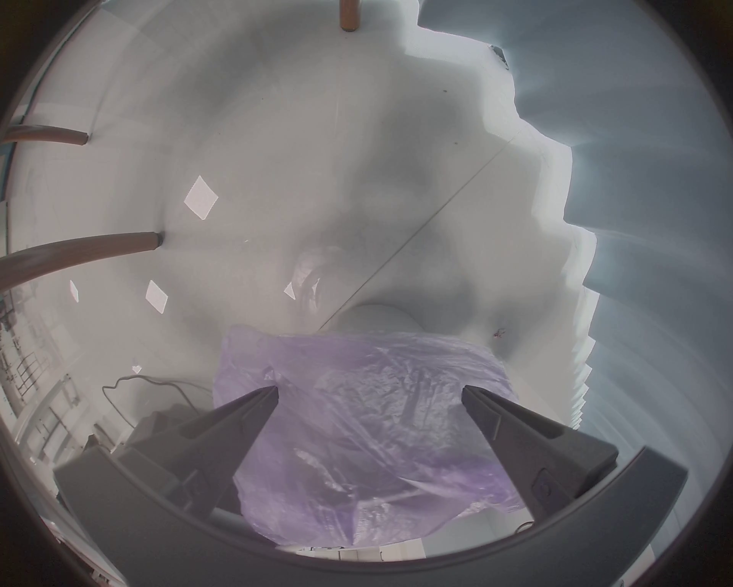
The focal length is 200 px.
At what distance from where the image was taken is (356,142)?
0.689 ft

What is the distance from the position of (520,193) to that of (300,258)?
0.362 meters

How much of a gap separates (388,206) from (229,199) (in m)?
0.209

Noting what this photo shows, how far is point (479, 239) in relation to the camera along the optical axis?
0.899 ft

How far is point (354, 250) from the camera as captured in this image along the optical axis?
259mm

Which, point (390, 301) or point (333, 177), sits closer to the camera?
point (333, 177)

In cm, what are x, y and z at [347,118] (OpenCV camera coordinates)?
(-2.3, -21.8, 19.7)

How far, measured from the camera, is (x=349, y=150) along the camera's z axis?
0.213m

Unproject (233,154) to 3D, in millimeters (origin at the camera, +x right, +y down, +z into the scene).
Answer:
(-170, -178, 192)

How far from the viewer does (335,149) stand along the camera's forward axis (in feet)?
0.689

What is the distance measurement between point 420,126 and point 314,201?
172 mm

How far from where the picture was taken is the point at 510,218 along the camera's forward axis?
267 millimetres

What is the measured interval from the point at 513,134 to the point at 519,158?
4.1 centimetres

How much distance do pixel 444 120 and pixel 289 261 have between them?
0.288 m

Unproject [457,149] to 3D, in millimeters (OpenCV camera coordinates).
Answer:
(128, -201, 223)

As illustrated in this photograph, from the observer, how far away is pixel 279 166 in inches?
8.20

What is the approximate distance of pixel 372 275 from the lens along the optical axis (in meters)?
0.274

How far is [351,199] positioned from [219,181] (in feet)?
0.588

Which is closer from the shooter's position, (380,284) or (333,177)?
(333,177)

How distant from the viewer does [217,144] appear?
18.2 centimetres

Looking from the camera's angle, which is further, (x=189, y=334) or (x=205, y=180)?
(x=189, y=334)
